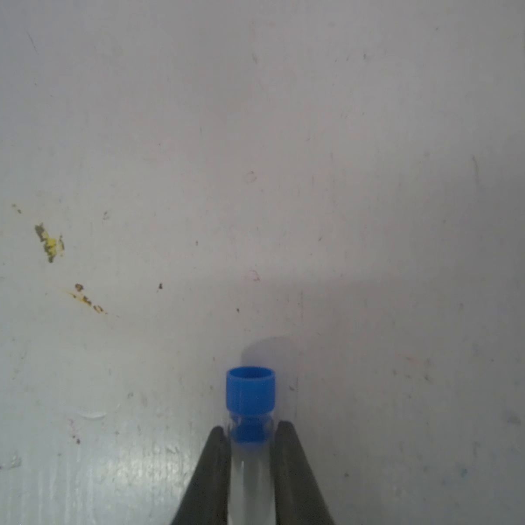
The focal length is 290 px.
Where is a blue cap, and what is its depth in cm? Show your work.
Pixel: (252, 383)
Endpoints: (225, 391), (274, 391)
Span in the image = 274 - 225 = 49 px
Physical span ≈ 1.4 cm
Distance = focal length · physical span / span in the image = 290 · 1.4 / 49 = 8.3 cm
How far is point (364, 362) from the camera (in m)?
0.09
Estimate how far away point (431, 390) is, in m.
0.09
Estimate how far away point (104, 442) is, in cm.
10.0
